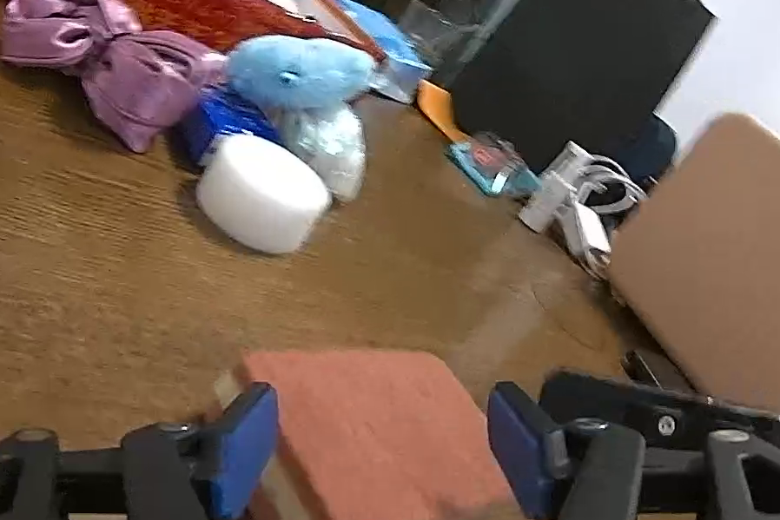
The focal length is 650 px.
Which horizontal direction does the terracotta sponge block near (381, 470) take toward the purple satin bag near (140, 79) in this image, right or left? left
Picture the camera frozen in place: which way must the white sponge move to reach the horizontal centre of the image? right
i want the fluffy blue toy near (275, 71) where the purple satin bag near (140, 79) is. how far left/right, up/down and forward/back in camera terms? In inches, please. 2.1 inches to the left, then 0.7 inches down, then 2.5 inches back
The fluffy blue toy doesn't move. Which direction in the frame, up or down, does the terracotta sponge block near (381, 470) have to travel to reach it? up
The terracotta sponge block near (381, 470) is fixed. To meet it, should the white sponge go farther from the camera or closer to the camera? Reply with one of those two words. closer
